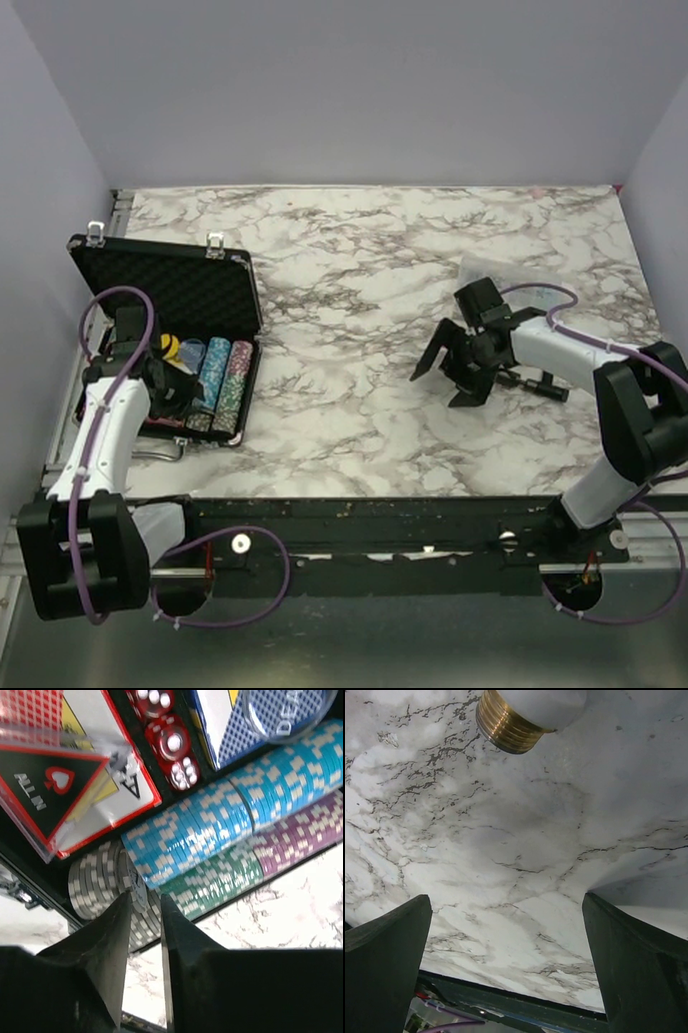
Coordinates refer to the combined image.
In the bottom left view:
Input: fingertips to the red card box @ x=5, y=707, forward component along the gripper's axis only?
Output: 0.033 m.
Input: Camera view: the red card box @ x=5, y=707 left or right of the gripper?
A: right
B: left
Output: B
